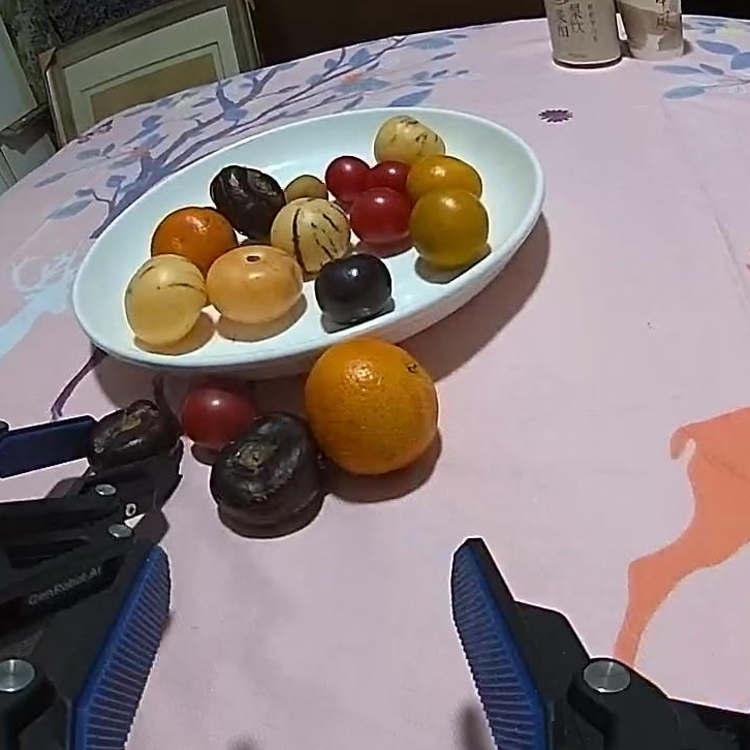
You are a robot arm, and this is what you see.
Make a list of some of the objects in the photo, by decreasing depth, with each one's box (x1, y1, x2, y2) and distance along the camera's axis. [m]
red cherry tomato: [323, 156, 372, 207]; 0.347 m
orange fruit: [151, 207, 238, 275]; 0.312 m
white oval plate: [72, 108, 544, 376]; 0.310 m
red cherry tomato: [349, 187, 411, 251]; 0.306 m
orange fruit: [406, 155, 482, 202]; 0.302 m
red cherry tomato: [180, 384, 258, 449]; 0.246 m
orange fruit: [304, 339, 438, 475]; 0.204 m

